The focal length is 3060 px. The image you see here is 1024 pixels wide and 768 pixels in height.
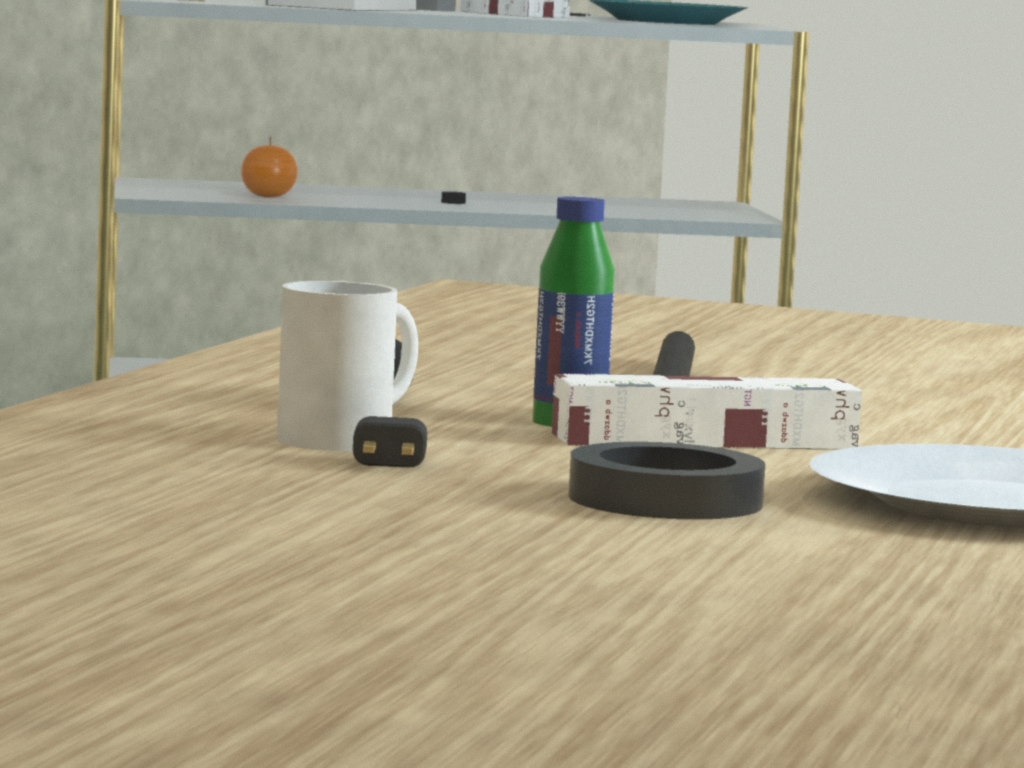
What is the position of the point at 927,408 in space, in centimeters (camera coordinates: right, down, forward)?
(28.4, 1.7, 209.4)

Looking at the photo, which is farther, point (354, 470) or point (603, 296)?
point (603, 296)

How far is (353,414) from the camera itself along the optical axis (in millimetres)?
1804

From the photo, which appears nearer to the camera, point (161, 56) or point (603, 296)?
point (603, 296)

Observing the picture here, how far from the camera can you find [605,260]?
6.322 feet

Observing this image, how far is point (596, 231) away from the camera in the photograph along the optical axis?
6.322 ft

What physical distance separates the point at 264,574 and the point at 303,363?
36.7 centimetres

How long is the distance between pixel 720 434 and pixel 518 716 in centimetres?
69.2

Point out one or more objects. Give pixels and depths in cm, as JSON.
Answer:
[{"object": "bottle", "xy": [573, 301], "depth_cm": 191.9}]

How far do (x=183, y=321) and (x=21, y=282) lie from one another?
17.99 inches

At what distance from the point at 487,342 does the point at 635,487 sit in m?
0.69

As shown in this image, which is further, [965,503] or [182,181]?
[182,181]

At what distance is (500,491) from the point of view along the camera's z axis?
1.70m

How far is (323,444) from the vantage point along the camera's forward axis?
1.80 meters

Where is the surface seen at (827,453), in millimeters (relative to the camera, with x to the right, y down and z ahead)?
(183, 40, 1777)

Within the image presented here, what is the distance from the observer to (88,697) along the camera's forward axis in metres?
1.21

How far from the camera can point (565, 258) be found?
1.92 metres

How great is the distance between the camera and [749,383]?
74.76 inches
